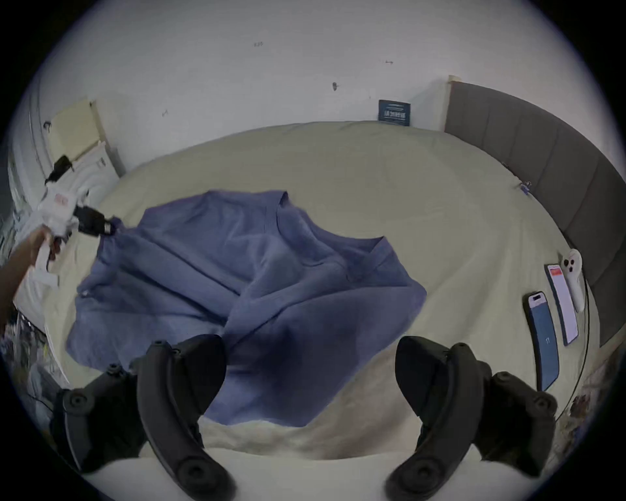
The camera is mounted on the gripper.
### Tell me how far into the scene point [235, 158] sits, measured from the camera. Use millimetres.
467

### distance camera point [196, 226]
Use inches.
11.7

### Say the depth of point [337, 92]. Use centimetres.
67.7

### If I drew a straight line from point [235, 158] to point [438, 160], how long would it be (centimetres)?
56.0

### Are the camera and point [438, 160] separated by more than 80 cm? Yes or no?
no

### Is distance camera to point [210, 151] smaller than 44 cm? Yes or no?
no

